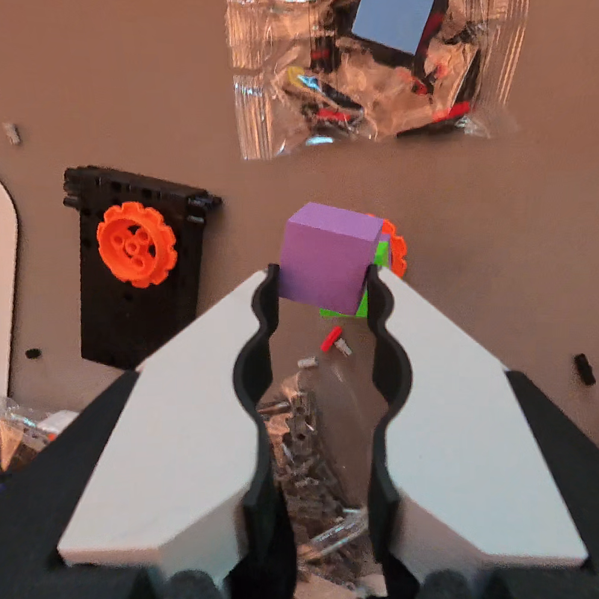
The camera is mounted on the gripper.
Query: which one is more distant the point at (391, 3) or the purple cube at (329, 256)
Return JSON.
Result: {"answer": "point at (391, 3)"}
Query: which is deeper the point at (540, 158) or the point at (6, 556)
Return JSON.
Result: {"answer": "point at (540, 158)"}
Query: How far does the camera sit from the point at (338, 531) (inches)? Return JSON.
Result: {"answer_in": 11.1}
